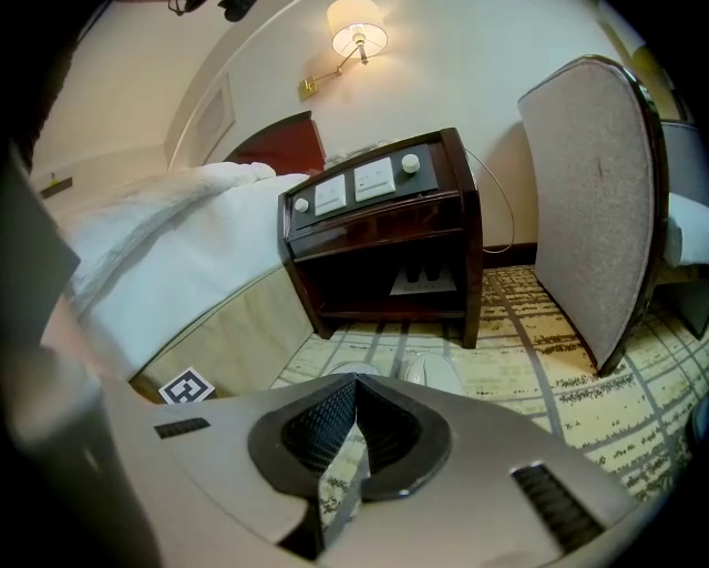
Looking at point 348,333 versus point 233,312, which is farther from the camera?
point 348,333

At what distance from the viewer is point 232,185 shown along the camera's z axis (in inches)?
14.14

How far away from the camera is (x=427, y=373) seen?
307 millimetres

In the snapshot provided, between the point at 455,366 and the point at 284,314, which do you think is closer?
the point at 455,366

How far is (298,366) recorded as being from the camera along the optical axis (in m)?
0.498

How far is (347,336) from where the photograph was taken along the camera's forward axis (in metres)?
0.575

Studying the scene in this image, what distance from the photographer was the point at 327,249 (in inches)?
16.38

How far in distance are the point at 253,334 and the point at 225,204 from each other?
13.79 inches

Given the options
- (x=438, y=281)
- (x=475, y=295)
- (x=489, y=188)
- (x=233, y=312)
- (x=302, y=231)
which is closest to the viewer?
(x=475, y=295)

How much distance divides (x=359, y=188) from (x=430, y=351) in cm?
44.0

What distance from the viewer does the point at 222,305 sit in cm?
33.8

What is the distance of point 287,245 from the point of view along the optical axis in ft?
1.502

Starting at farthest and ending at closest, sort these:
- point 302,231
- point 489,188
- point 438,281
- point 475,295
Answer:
point 489,188
point 438,281
point 302,231
point 475,295

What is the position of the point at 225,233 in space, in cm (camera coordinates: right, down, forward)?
(-32.3, -13.7, 34.7)

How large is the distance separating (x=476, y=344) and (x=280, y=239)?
627mm

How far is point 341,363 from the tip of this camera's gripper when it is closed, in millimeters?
402

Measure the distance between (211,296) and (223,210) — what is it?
21.8 cm

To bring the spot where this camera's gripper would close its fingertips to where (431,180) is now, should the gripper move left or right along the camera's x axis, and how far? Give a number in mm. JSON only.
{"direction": "right", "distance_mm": 154}

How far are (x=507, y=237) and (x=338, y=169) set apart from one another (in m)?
0.807

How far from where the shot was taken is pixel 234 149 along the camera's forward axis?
89.8 cm

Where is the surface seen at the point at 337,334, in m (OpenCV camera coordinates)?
(-0.064, 0.170, 0.602)

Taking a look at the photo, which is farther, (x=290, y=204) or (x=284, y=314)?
(x=284, y=314)

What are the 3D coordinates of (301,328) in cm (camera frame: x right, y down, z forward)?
(-18.8, 14.5, 57.2)

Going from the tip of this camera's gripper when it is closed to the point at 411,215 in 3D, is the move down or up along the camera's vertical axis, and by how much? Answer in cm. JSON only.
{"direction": "up", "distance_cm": 19.5}

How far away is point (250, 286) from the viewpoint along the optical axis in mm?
411

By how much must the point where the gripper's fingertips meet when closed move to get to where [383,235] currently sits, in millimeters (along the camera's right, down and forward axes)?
(69, -165, 238)

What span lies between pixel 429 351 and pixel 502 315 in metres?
0.280
